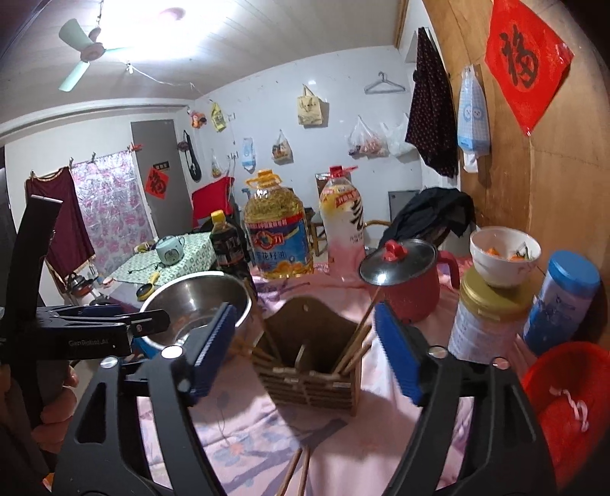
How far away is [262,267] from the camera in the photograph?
65.1cm

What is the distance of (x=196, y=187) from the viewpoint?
295.8cm

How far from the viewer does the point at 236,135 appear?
2.571 meters

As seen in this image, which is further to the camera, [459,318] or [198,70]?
[198,70]

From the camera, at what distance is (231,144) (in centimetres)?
263.4

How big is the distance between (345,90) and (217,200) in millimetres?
1946

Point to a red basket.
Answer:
(568, 405)

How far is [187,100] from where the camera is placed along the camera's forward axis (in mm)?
2394

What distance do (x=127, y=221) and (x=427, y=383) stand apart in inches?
108.97

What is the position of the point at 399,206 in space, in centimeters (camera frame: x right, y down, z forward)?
(101.6, -40.4, 238.7)

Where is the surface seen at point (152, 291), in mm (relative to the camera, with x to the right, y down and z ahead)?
(-1038, 317, 1318)

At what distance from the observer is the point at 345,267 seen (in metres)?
0.581

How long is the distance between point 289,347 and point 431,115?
1178 mm

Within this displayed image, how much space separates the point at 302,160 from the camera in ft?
8.224

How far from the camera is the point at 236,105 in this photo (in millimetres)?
2399

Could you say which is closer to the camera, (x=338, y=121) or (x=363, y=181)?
(x=338, y=121)

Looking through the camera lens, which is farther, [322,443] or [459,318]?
[459,318]

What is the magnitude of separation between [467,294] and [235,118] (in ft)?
9.635
